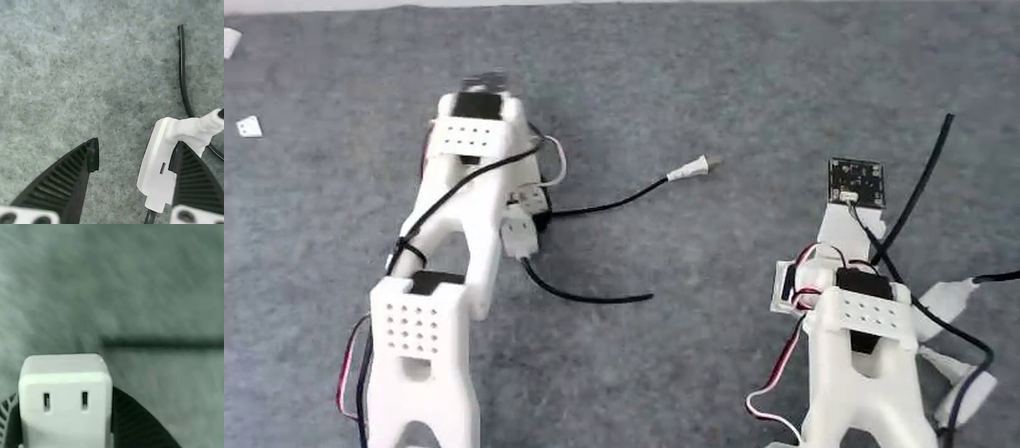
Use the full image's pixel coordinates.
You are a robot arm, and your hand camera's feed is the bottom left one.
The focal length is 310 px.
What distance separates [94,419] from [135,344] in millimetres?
37

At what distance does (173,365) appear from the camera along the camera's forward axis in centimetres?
13.7

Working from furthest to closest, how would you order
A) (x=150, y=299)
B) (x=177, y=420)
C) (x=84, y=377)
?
(x=177, y=420)
(x=150, y=299)
(x=84, y=377)

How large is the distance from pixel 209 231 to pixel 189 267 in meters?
0.01

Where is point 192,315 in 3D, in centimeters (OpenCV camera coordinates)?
(3.1, -0.8, 12.8)

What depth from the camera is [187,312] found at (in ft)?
0.42

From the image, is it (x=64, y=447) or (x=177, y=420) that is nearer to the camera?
(x=64, y=447)

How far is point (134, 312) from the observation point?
124 millimetres

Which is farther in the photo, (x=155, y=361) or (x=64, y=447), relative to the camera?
(x=155, y=361)

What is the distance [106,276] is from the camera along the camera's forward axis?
0.12 metres

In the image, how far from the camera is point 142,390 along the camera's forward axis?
14.0cm

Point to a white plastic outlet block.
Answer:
(66, 446)

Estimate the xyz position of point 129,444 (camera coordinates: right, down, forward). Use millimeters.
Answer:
(5, 32, 93)

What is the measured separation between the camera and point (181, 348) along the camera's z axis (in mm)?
134

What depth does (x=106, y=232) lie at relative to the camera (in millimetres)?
109

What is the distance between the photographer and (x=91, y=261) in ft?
0.37

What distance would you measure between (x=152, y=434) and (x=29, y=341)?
5.8cm
